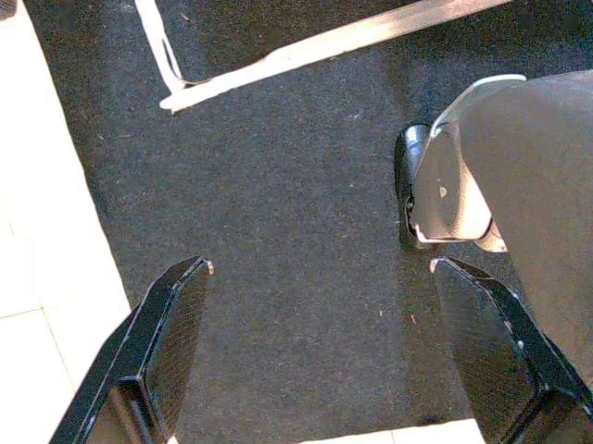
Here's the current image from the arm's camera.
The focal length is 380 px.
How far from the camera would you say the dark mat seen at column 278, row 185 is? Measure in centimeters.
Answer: 58.9 centimeters
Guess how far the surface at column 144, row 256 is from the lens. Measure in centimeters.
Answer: 62.9 centimeters
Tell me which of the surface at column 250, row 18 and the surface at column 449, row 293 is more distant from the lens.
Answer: the surface at column 250, row 18
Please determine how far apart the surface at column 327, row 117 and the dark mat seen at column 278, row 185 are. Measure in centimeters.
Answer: 12.6 centimeters
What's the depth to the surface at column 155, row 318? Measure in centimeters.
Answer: 7.6 centimeters
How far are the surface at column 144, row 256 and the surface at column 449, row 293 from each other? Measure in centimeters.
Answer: 60.7 centimeters
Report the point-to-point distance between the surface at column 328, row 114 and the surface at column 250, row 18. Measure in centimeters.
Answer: 17.5 centimeters
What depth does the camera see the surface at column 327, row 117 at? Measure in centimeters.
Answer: 56.3 centimeters
